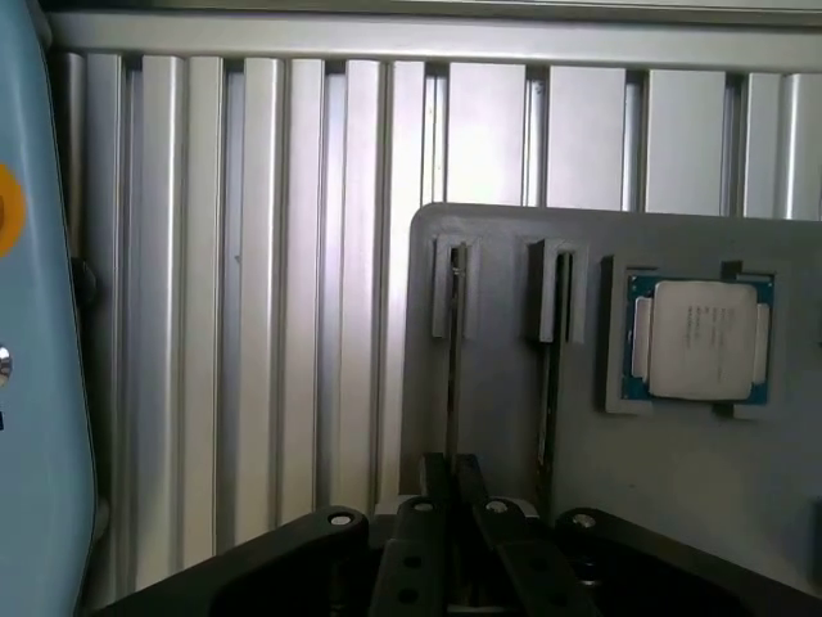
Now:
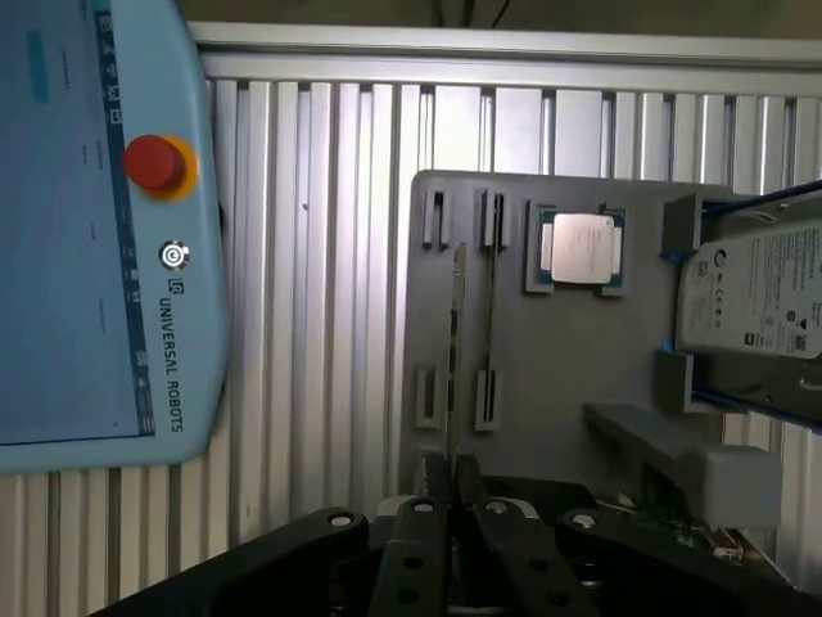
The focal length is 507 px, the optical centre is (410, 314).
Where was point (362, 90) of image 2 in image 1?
[330, 70]
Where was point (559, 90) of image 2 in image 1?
[653, 70]
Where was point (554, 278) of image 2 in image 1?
[654, 391]
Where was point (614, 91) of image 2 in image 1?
[745, 72]
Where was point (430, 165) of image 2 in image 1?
[442, 190]
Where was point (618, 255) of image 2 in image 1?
[763, 351]
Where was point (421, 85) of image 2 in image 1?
[427, 62]
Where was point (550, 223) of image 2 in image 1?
[647, 297]
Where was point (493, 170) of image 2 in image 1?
[546, 201]
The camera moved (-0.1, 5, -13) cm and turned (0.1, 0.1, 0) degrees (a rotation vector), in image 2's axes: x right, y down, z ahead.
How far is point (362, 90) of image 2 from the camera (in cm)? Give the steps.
In image 1: (330, 70)
Lens distortion: small
Corrected for the turn = (330, 70) rotated by (-0.1, -0.1, 0) degrees = (329, 71)
Parallax in x = 329 − 362 = -33 px
Pixels from centre = 329 − 410 = -81 px
Depth = (focal length × move right − pixels from centre × move ahead) / parallax = (507 × (-0.1) − (-81) × (-13)) / (-33) = (-50.7 − 1053) / (-33) = -1103.7 / (-33) = 33.4 cm
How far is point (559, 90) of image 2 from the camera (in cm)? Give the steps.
In image 1: (653, 70)
Lens distortion: small
Corrected for the turn = (653, 70) rotated by (-0.1, -0.1, 0) degrees = (652, 71)
Parallax in x = 652 − 559 = 93 px
Pixels from centre = 652 − 410 = 242 px
Depth = (focal length × move right − pixels from centre × move ahead) / parallax = (507 × (-0.1) − 242 × (-13)) / 93 = (-50.7 − (-3146)) / 93 = 3095.3 / 93 = 33.3 cm
